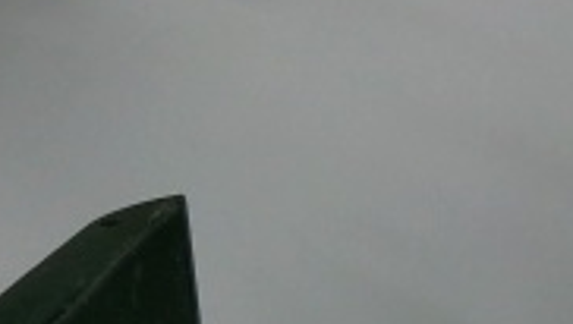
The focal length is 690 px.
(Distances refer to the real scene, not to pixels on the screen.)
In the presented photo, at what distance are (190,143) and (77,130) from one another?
1.65 inches

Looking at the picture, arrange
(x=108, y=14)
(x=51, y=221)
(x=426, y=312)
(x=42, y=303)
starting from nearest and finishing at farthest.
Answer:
(x=42, y=303)
(x=426, y=312)
(x=51, y=221)
(x=108, y=14)

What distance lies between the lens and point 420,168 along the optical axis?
21.5 centimetres

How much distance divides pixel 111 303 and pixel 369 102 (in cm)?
17.0

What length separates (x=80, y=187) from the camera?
0.237m

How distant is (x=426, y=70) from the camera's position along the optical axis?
245mm

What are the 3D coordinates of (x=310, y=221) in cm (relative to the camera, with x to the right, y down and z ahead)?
(0.8, 1.8, 21.0)

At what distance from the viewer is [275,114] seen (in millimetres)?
244

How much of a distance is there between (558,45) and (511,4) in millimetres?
31

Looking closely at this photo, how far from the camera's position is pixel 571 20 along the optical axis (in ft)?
0.817

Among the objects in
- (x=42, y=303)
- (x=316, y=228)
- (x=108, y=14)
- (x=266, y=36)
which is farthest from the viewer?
(x=108, y=14)

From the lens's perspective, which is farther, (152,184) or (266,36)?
(266,36)

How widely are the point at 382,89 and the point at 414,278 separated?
0.079m

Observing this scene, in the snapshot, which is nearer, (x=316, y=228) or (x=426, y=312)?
(x=426, y=312)

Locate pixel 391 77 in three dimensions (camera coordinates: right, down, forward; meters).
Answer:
(0.038, -0.031, 0.245)

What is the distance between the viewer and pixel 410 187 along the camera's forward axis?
8.28 inches

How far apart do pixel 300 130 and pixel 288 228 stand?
41mm

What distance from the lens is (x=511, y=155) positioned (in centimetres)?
21.1

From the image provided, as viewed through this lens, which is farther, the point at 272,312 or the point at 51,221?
the point at 51,221

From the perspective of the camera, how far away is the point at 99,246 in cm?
8.6

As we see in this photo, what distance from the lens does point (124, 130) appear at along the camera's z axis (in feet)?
0.826

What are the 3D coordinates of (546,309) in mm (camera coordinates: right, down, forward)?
(69, 40, 173)

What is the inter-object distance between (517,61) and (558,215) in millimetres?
71
